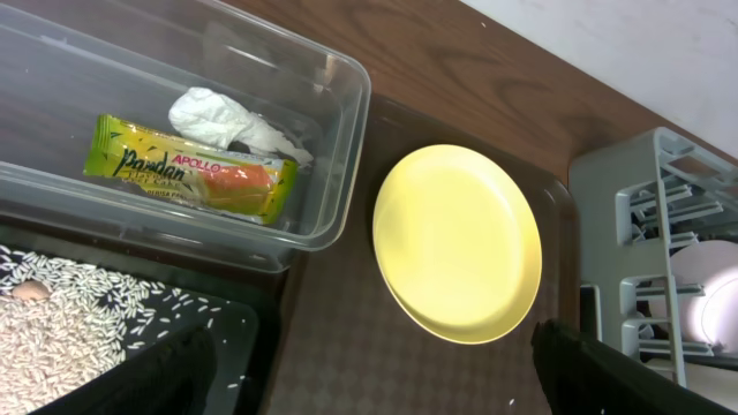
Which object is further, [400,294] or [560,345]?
[400,294]

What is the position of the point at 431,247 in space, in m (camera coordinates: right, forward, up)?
(0.054, 0.352, -0.037)

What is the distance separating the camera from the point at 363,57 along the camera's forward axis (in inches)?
15.25

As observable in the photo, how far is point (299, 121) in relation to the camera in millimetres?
324

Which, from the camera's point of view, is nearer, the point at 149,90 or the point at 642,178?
the point at 149,90

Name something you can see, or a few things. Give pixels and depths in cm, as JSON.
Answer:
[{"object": "black tray", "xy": [245, 338], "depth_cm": 26.9}, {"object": "yellow-green plate", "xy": [458, 243], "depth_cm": 36.5}]

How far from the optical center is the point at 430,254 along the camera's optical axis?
0.349 meters

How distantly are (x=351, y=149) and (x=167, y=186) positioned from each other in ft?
0.451

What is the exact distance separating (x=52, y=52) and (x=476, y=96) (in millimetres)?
393

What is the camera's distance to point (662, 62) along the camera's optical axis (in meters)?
0.509

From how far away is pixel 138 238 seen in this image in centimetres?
25.7

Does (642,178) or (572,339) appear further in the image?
(642,178)

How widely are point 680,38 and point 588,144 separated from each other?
0.555 feet

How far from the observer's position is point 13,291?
0.226 meters

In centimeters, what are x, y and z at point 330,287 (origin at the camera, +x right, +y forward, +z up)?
(-3.6, 30.3, -6.4)

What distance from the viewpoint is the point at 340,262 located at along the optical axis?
31.3cm

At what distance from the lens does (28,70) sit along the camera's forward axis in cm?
26.1

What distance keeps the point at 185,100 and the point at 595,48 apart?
521mm
